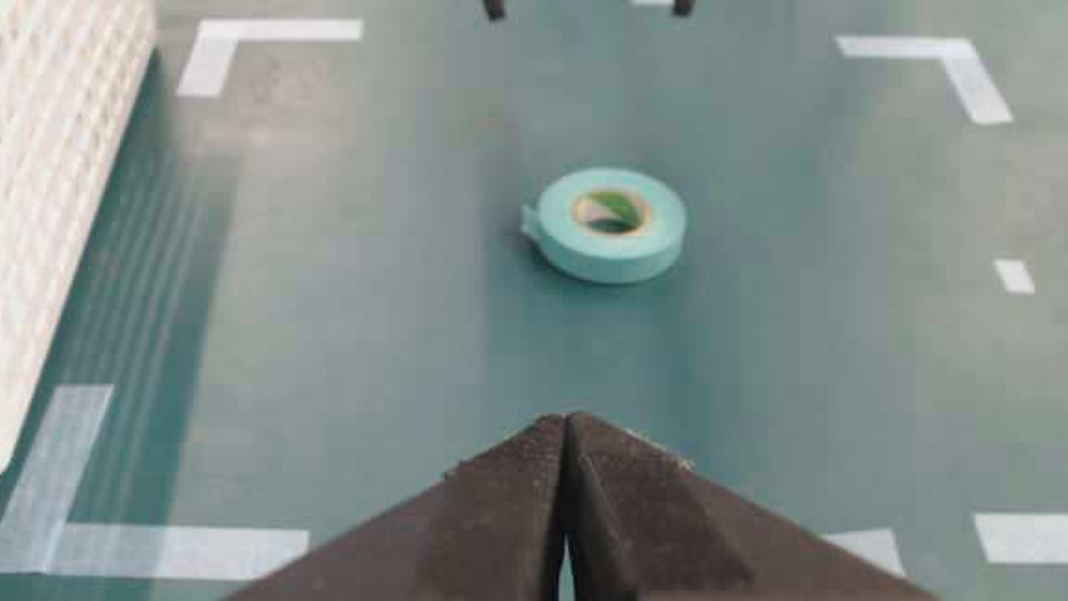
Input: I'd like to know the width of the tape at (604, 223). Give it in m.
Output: 0.062m
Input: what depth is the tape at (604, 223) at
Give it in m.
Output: 0.440m
